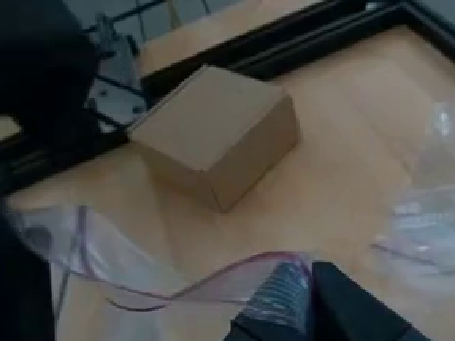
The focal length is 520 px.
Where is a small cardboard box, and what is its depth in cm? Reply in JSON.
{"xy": [217, 132], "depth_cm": 41.5}
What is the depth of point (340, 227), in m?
0.384
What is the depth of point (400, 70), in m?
0.489
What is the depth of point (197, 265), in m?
0.397
